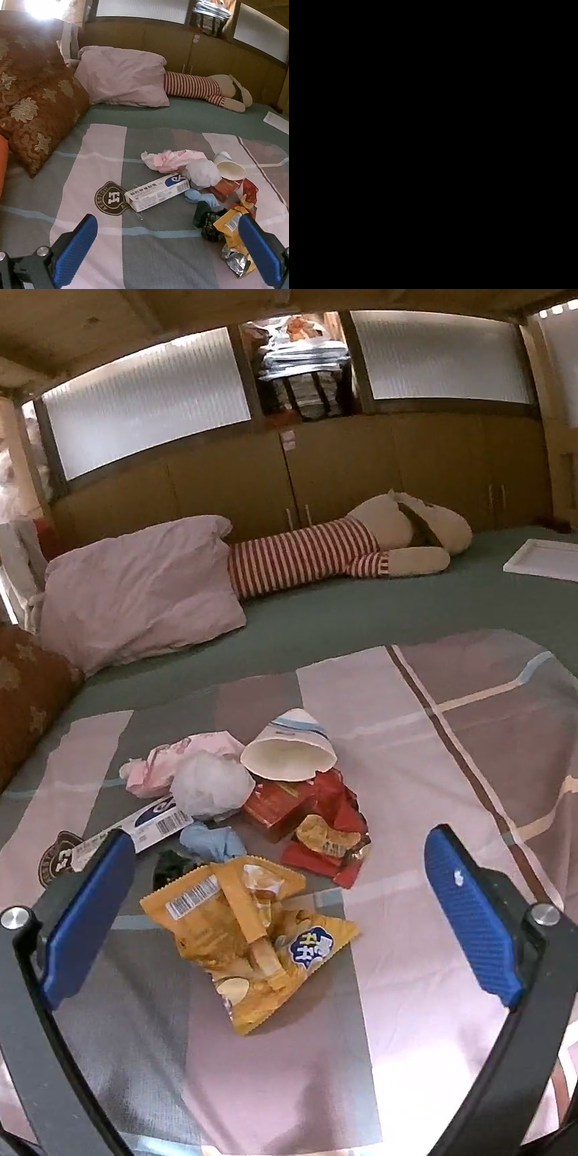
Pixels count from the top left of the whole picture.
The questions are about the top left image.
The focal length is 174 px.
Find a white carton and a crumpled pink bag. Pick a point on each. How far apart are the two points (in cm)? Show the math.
White carton: at (157, 192), depth ≈ 33.0 cm
Crumpled pink bag: at (171, 159), depth ≈ 39.9 cm
Difference across the image ≈ 7.3 cm
Depth difference = 39.9 - 33.0 = 6.9 cm
Distance = sqrt(difference across the image^2 + depth difference^2) = sqrt(7.3^2 + 6.9^2) = 10.0 cm
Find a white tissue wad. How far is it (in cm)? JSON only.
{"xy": [202, 172], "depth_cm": 34.9}
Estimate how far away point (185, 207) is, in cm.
34.9
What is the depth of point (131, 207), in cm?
32.4
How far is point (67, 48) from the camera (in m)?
0.718
